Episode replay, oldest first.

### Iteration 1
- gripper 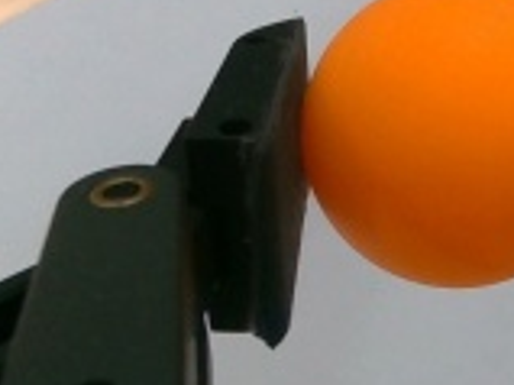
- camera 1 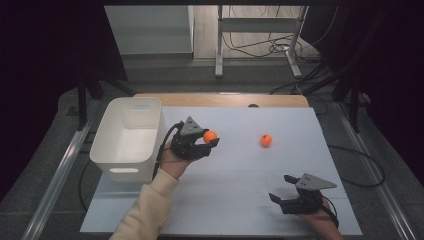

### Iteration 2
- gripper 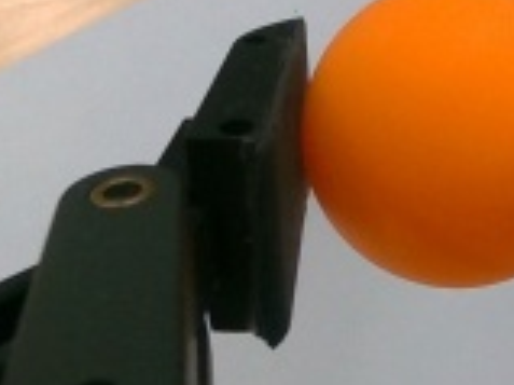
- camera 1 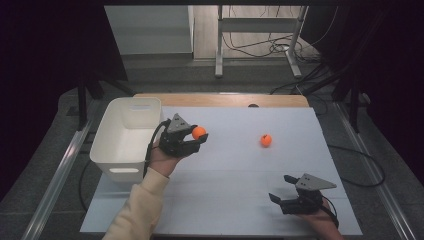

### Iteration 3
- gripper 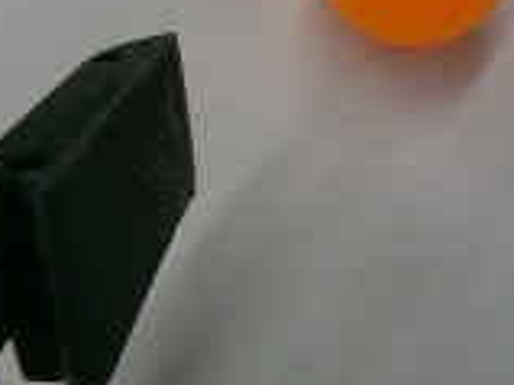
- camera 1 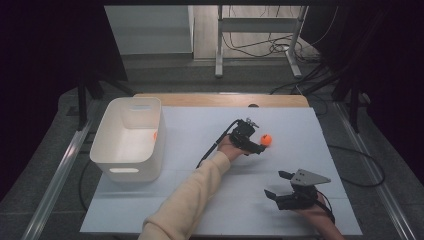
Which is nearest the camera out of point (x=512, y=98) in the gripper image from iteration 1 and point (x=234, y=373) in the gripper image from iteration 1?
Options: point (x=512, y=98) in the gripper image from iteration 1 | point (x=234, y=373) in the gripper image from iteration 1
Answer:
point (x=512, y=98) in the gripper image from iteration 1
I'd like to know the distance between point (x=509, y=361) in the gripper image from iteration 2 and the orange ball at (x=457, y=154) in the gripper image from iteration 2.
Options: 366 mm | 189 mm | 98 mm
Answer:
189 mm
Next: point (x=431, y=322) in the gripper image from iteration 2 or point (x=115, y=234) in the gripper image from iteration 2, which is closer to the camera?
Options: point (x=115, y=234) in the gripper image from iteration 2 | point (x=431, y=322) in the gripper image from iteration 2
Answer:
point (x=115, y=234) in the gripper image from iteration 2
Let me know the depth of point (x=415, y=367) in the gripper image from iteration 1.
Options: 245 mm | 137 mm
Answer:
245 mm
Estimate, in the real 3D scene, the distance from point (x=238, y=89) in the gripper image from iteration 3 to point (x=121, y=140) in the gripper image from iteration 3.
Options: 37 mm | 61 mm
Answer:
61 mm
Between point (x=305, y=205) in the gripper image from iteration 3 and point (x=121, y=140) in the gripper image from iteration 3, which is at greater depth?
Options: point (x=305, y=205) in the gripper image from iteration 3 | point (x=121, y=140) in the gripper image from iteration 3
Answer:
point (x=305, y=205) in the gripper image from iteration 3
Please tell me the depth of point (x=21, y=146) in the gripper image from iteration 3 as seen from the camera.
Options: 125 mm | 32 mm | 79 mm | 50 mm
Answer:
79 mm
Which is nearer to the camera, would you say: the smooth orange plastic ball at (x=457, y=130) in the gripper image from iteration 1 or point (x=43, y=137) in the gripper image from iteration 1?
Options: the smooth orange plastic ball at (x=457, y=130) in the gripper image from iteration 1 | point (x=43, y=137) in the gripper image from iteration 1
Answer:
the smooth orange plastic ball at (x=457, y=130) in the gripper image from iteration 1
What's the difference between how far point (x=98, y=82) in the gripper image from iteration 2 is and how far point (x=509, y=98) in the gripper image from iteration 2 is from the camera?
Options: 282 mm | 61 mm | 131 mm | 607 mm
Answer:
282 mm
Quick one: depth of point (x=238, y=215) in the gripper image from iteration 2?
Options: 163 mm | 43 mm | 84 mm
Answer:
84 mm
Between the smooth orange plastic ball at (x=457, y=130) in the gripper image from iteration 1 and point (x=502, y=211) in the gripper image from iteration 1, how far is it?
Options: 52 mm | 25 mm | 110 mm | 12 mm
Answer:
12 mm
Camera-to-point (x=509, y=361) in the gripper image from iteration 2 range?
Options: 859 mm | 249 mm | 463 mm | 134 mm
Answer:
249 mm
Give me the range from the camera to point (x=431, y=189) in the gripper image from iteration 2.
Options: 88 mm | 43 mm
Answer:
88 mm
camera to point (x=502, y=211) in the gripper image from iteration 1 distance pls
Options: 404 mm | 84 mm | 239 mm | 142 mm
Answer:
84 mm
